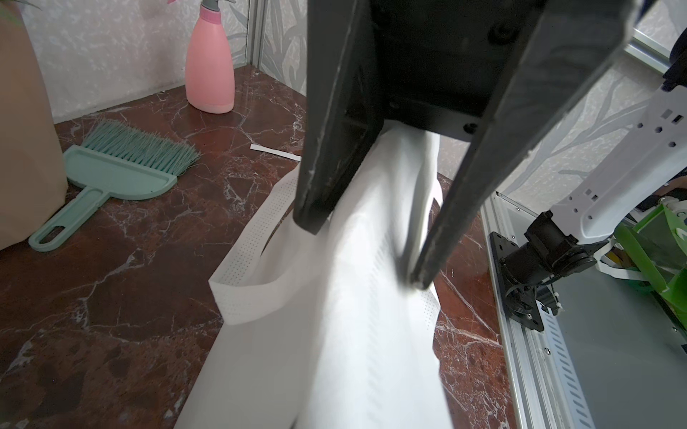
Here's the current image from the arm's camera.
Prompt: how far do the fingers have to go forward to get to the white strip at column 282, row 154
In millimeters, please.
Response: 401 millimeters

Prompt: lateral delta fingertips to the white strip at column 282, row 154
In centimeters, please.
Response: left by 11.5 centimeters

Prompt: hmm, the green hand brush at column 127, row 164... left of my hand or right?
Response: left

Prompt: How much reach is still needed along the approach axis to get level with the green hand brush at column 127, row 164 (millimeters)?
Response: 247 millimeters

